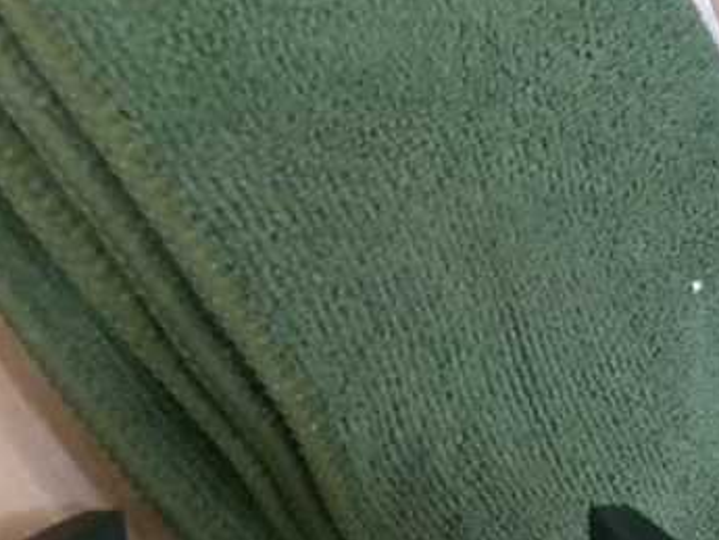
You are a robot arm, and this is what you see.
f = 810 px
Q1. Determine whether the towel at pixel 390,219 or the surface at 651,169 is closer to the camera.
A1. That's the towel at pixel 390,219.

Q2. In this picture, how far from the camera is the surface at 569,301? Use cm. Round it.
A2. The surface at 569,301 sits about 15cm away.

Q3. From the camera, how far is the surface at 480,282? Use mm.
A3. Its depth is about 142mm.

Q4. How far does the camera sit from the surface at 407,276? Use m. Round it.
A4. Looks like 0.13m.

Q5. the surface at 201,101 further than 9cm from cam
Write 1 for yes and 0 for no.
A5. 1

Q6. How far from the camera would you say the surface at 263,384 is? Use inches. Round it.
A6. The surface at 263,384 sits about 5in away.

